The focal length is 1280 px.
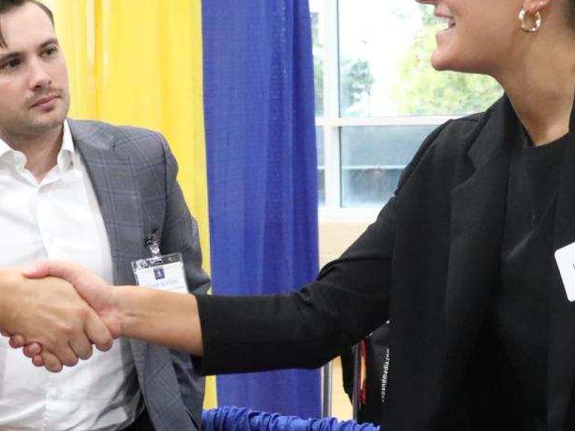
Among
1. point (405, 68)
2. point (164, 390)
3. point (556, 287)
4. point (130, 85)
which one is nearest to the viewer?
point (556, 287)

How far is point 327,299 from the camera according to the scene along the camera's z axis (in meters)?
2.26

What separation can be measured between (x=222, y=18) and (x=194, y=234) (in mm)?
2218

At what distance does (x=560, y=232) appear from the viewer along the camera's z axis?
1809 millimetres

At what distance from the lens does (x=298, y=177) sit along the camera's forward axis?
5.27m

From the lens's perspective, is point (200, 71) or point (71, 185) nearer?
point (71, 185)

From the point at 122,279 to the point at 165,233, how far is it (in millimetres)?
244

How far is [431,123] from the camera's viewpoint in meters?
8.67

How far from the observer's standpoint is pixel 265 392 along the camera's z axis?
4.93m

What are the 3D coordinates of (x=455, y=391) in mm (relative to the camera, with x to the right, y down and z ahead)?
(249, 263, 1946)

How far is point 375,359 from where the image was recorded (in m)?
3.87

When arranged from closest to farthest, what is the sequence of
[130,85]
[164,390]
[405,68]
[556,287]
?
1. [556,287]
2. [164,390]
3. [130,85]
4. [405,68]

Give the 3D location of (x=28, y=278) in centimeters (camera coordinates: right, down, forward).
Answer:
(-47, 11, 229)

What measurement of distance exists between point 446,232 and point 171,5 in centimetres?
278

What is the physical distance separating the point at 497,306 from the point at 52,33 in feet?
3.92

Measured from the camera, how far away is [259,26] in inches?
200

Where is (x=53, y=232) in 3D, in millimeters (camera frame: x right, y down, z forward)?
(-469, 34, 2545)

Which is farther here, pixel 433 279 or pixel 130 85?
pixel 130 85

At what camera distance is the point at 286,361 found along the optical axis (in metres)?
2.26

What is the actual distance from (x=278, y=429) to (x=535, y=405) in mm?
1292

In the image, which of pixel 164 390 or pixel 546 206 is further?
pixel 164 390

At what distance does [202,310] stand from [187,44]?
2.61 meters

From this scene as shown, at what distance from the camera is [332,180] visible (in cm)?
892
